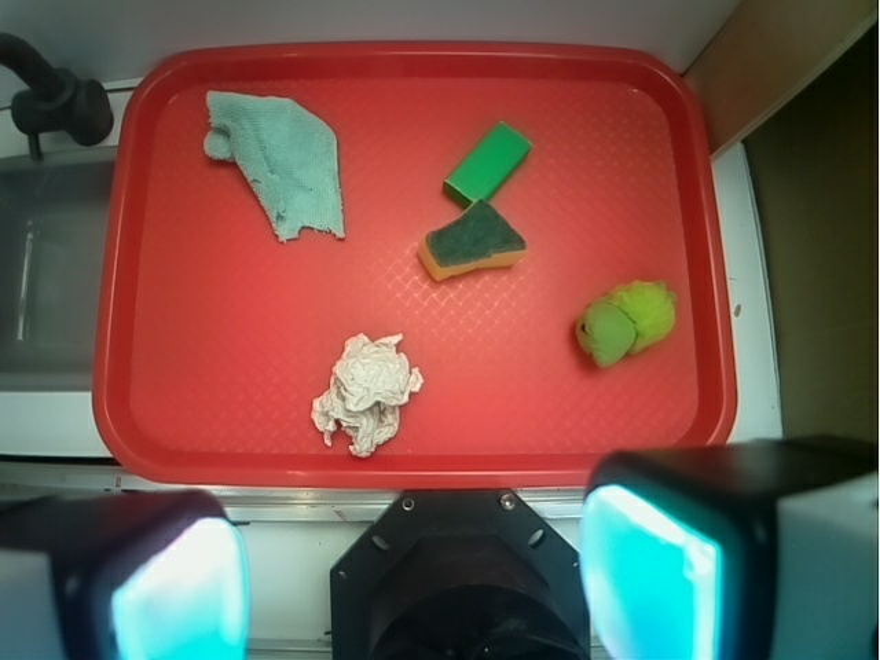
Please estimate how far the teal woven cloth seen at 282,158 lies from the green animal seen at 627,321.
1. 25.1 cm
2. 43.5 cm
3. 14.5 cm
1
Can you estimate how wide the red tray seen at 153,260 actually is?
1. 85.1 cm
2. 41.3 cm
2
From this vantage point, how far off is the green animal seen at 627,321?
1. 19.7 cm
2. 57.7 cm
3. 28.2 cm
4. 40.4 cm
3
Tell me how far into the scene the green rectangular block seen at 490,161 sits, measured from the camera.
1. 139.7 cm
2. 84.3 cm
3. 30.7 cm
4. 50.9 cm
3
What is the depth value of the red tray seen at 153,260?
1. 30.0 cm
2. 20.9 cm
1
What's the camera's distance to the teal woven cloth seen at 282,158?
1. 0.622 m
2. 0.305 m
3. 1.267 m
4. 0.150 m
2
